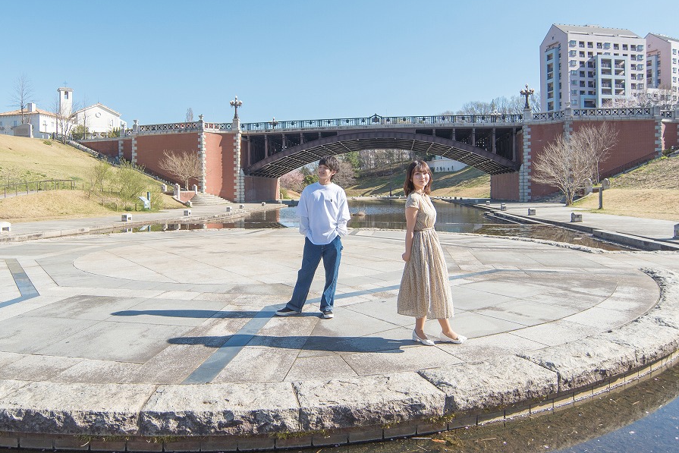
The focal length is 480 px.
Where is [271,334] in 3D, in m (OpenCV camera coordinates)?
(-0.64, 1.00, 4.58)

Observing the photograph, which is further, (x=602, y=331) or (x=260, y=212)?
(x=260, y=212)

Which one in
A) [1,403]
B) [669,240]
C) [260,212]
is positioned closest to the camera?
[1,403]

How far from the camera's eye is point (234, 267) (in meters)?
8.39

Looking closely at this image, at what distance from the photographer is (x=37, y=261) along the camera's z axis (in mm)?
9148

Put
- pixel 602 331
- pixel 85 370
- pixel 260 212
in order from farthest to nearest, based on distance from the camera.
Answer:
pixel 260 212 → pixel 602 331 → pixel 85 370

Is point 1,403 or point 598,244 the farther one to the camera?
point 598,244

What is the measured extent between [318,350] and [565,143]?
43439 mm

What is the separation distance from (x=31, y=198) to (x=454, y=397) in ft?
102

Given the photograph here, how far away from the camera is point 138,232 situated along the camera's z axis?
16922 millimetres

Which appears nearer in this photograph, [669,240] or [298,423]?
[298,423]

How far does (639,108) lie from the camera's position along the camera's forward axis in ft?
153

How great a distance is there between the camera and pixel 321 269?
8294 mm

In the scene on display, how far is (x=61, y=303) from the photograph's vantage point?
564 centimetres

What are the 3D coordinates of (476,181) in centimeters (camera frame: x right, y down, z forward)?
(2168, -731, 7910)

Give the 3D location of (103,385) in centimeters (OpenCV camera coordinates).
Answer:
(-160, 107, 324)

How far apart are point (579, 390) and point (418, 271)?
1.46m

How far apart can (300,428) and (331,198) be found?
2.55 metres

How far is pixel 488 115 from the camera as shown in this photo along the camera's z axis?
4849 cm

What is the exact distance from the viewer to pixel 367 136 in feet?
167

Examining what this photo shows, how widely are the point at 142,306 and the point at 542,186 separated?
47.2 m

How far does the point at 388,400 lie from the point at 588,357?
183 cm

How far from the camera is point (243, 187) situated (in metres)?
52.8
